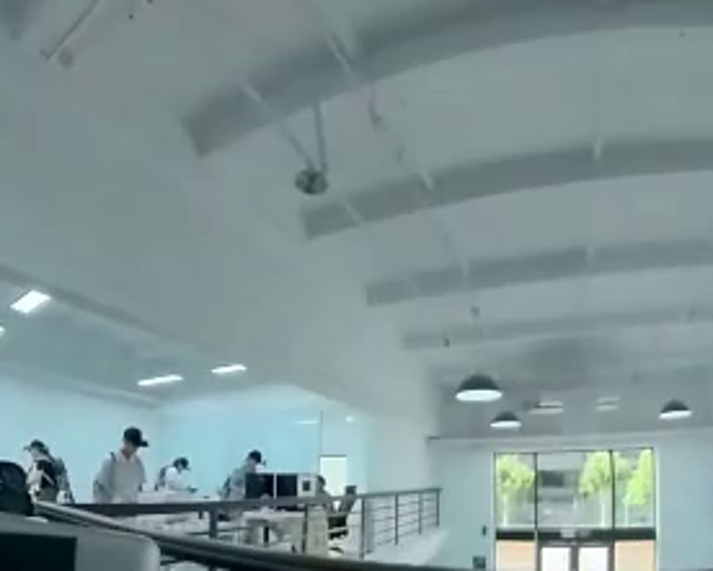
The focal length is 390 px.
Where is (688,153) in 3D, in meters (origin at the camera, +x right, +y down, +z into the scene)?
(2.824, -1.359, 2.892)

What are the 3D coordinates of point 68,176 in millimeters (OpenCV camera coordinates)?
(-1626, -705, 2082)

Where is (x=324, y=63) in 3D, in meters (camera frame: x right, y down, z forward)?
(-0.217, -1.445, 2.552)

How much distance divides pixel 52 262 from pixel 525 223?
4024 millimetres

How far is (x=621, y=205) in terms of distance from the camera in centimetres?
361.4

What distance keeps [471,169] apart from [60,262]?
3235mm

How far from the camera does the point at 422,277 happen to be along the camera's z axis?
5075mm

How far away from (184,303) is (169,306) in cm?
14.8

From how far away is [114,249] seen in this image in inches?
90.72

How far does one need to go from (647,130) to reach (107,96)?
12.950ft

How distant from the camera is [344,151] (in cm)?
332.5

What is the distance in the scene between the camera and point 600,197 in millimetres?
3578

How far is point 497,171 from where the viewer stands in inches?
139.00

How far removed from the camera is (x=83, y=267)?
6.837ft

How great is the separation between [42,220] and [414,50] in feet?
7.507

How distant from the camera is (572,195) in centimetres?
361.5

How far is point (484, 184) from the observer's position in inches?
140.01

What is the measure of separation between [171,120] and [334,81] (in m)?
1.221
